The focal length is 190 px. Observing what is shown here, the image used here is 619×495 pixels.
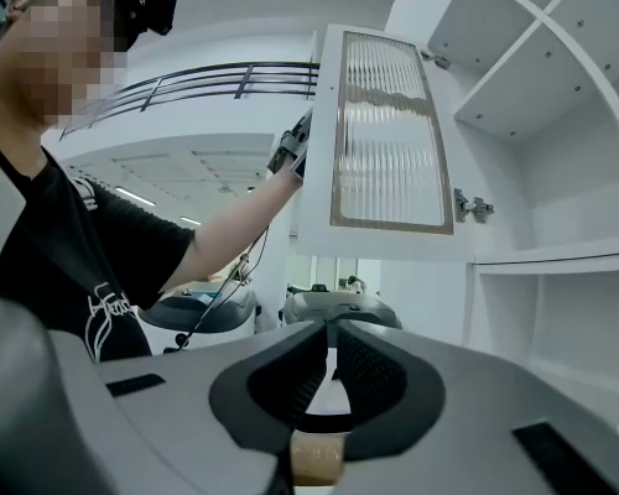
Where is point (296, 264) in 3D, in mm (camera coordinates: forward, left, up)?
(5627, 391, -505)

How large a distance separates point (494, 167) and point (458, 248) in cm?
23.4

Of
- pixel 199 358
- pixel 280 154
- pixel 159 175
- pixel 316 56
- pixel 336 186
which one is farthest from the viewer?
pixel 159 175

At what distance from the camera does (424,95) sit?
295 millimetres

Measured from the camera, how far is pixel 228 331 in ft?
2.443

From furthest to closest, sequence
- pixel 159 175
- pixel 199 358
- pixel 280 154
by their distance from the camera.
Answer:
pixel 159 175 → pixel 280 154 → pixel 199 358

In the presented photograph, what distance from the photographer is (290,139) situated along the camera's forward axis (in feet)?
1.131

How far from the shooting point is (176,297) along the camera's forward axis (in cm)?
67.2

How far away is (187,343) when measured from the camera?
644 mm

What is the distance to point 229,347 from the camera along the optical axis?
7.5 cm

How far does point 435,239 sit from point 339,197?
0.176m

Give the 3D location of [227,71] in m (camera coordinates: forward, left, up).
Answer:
(1.916, 1.264, 2.468)

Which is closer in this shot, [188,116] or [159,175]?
[188,116]

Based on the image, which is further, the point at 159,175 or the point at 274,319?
the point at 159,175

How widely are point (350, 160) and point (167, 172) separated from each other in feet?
13.398

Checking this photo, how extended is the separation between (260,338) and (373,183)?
27.6cm

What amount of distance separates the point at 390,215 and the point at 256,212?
262 mm

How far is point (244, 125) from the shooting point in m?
1.590

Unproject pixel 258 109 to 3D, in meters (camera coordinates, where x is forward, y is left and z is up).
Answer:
(1.585, 0.555, 1.380)

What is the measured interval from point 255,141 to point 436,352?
212.7 centimetres

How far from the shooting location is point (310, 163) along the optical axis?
289 mm

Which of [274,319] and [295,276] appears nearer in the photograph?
[274,319]

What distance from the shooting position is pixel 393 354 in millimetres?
65
